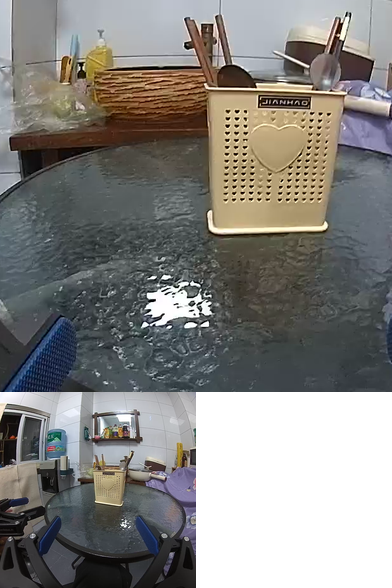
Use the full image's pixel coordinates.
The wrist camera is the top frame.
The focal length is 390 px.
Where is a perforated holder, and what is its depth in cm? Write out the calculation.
Position in the image: (273, 157)
Edges: (209, 159), (335, 159)
Span in the image = 335 - 209 = 126 px
Actual span: about 13.2 cm
Depth = focal length * actual span / span in the image = 390 * 13.2 / 126 = 40.9 cm
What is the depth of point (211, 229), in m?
0.42
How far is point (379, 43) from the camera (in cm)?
138.9
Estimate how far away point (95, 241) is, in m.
0.40
